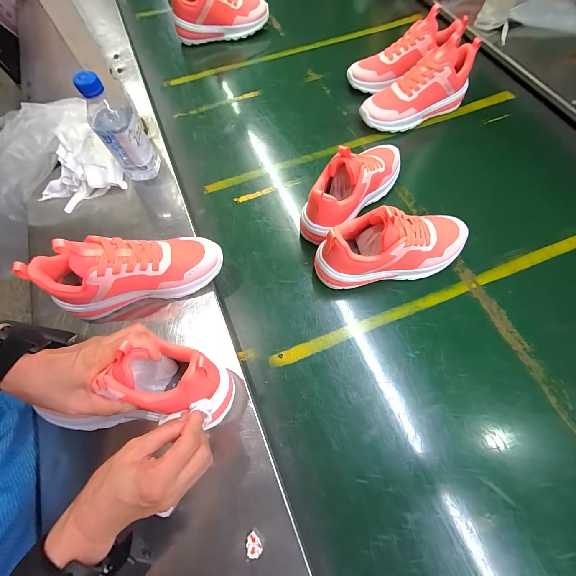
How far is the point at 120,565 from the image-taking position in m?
0.242

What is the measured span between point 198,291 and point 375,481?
1.131 feet

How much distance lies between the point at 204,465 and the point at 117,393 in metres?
0.108

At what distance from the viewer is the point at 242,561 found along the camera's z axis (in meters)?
0.292

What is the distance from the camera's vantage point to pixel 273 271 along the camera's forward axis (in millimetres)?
453

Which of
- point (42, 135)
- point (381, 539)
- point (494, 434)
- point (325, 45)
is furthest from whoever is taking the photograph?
point (325, 45)

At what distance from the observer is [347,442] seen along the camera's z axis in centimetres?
35.6

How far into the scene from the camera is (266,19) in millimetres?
703

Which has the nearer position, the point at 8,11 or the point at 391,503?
the point at 391,503

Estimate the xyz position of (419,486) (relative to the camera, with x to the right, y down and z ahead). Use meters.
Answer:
(0.161, 0.243, 0.336)

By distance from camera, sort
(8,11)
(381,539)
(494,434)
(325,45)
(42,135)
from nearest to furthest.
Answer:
(381,539) < (494,434) < (42,135) < (325,45) < (8,11)

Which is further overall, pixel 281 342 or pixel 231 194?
pixel 231 194

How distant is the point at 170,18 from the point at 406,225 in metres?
0.899

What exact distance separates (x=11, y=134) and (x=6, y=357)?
37.1cm

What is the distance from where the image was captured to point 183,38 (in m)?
0.693

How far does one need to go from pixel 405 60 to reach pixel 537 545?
2.614 ft

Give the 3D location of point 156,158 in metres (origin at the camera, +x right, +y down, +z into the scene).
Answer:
(-0.241, -0.238, 0.505)

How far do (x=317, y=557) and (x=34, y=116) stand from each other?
0.726 metres

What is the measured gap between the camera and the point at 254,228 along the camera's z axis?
492 mm

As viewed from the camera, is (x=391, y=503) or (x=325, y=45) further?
(x=325, y=45)

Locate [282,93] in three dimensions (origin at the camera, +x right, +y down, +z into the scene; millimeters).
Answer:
(-12, -444, 626)

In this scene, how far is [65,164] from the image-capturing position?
1.504 feet

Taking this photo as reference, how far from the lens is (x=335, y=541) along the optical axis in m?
0.319
